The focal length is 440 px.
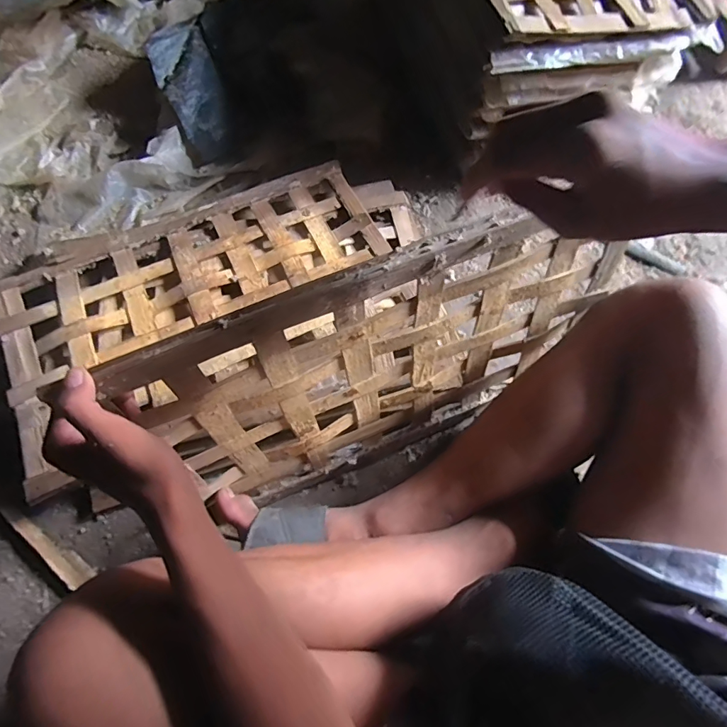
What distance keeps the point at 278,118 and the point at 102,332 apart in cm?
53.8

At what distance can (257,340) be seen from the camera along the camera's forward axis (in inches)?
13.44

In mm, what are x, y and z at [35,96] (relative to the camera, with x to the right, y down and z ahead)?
(-634, -515, 852)

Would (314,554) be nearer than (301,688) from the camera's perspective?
No

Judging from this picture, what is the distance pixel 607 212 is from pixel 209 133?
2.505 feet

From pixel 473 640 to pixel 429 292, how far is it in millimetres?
282

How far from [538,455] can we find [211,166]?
28.59 inches

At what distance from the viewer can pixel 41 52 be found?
0.86 m

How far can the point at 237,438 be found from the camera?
1.458 feet

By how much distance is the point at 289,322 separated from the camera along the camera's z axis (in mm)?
338

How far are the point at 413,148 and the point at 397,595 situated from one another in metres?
0.74

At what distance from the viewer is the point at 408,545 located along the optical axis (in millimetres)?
451

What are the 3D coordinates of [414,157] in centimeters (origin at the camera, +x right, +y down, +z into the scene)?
(9.4, -37.7, 80.9)

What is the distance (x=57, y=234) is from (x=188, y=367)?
597mm

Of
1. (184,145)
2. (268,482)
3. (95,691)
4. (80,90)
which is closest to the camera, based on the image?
(95,691)

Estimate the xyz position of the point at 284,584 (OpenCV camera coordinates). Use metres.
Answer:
(-0.065, 0.183, 0.365)

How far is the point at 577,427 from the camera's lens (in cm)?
45.4

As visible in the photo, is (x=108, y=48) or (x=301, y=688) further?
(x=108, y=48)

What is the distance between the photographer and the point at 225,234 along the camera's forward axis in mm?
660

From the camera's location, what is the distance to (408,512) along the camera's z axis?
484 millimetres

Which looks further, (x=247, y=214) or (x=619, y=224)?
(x=247, y=214)

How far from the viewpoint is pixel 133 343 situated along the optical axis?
0.59 metres

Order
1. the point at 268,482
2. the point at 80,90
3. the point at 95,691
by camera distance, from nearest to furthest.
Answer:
the point at 95,691, the point at 268,482, the point at 80,90
